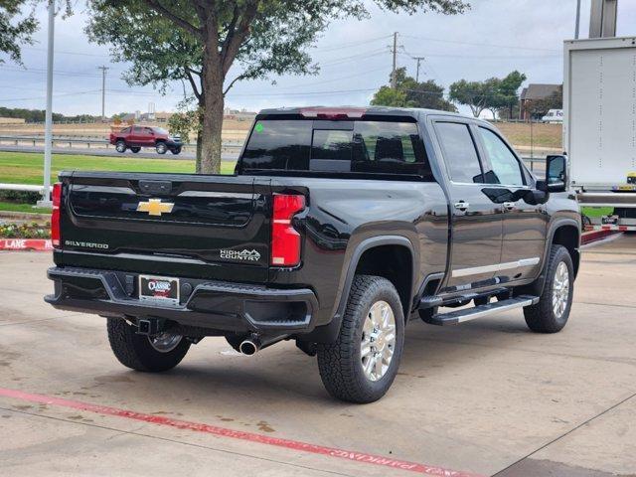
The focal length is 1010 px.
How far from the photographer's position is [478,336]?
9.77 meters

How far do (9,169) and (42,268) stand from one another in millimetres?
30461

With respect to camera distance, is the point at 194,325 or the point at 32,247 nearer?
the point at 194,325

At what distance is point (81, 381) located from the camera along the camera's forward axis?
7387 mm

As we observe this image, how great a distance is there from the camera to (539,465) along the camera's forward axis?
562 centimetres

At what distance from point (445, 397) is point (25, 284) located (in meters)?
6.78

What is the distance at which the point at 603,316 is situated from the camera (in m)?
11.0

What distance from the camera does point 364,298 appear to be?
6633 mm

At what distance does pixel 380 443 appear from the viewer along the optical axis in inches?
235

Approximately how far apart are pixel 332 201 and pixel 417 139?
1684 millimetres

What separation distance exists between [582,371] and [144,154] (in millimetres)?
51664

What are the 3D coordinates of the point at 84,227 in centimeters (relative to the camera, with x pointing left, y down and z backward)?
(158, -8, -682)

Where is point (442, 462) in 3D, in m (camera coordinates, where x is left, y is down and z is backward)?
(-0.70, 1.25, -5.63)

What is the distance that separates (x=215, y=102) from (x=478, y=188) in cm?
1761

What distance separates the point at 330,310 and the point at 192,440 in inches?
46.7

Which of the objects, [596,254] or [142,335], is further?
[596,254]

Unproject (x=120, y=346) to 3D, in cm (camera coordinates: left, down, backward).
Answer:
(149, 81, -759)

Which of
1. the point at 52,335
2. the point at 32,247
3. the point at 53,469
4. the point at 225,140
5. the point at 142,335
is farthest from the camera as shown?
the point at 225,140

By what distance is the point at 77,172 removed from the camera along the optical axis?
690 cm

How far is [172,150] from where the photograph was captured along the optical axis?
57.2m

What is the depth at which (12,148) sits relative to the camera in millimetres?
62750

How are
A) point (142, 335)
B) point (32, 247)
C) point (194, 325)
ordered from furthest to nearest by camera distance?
1. point (32, 247)
2. point (142, 335)
3. point (194, 325)

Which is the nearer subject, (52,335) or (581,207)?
(52,335)
